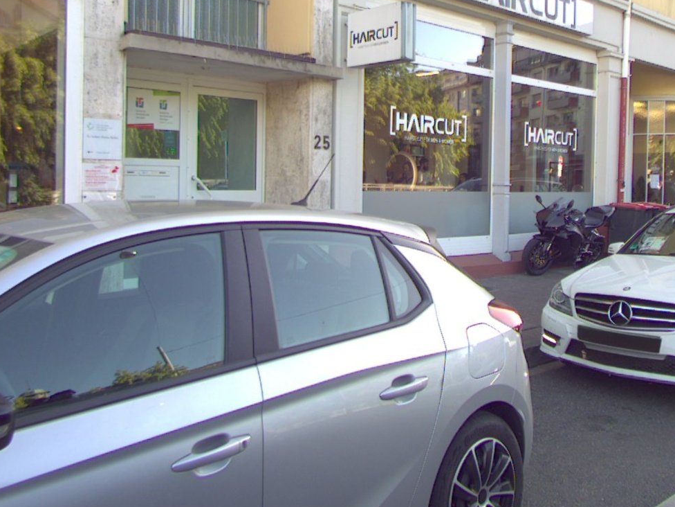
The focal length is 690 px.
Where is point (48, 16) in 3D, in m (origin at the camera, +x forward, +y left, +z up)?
(6.82, 2.93, 2.31)

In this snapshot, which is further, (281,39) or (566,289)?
(281,39)

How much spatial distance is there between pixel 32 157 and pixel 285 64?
286cm

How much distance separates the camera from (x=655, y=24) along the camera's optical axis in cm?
1258

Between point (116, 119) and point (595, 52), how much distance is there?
27.8 feet

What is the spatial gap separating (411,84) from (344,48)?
27.1 feet

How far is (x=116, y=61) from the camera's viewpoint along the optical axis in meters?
6.11

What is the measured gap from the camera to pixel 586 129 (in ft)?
38.7

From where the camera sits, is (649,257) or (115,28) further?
(115,28)

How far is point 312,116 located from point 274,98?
0.75 m

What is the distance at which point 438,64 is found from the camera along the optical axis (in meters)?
9.11

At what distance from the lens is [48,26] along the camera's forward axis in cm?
679

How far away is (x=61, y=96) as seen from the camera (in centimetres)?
607

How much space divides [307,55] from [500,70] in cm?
383

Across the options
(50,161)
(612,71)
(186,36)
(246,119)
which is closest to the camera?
(50,161)

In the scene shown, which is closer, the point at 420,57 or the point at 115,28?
the point at 115,28

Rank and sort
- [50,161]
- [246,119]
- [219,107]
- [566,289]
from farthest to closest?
1. [219,107]
2. [246,119]
3. [50,161]
4. [566,289]

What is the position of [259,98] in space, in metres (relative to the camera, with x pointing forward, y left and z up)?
(8.05, 0.94, 1.78)

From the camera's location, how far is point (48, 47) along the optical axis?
22.4 ft

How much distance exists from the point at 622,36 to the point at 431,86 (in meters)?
4.84

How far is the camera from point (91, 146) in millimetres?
6094

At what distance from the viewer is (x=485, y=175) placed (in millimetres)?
10302

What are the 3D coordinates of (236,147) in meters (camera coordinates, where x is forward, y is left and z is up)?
(8.78, 1.31, 1.31)
